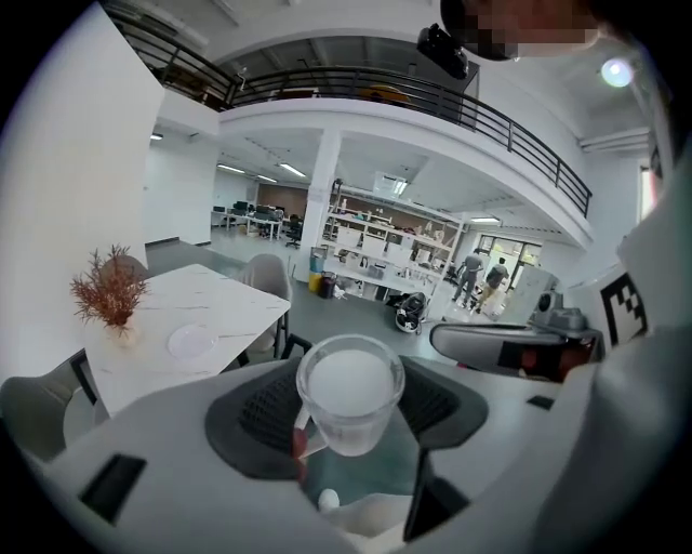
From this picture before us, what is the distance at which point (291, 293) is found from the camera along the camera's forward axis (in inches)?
38.48

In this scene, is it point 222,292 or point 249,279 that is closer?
point 222,292

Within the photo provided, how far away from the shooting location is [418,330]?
2.001 metres

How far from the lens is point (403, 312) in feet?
7.047

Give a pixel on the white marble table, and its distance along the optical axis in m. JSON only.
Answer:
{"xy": [234, 303], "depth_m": 0.577}

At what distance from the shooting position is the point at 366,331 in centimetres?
182.5

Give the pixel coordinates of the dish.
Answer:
(193, 340)

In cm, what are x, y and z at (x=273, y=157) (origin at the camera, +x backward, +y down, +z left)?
(-370.3, -335.7, 204.9)

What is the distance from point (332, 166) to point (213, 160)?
12.279 feet

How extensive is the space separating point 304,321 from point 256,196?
17.748 ft

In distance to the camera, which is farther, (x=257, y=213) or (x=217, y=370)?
(x=257, y=213)

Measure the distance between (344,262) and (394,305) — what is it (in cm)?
115.0

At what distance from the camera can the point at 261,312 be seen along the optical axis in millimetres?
588

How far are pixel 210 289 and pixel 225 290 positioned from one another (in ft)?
0.231

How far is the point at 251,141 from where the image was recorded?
2731 millimetres

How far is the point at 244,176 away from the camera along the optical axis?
4668mm

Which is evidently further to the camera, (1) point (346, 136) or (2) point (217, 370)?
(1) point (346, 136)

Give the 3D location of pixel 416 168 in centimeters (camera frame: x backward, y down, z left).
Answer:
(-277.2, -220.9, -139.9)

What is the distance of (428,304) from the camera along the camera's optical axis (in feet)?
8.051
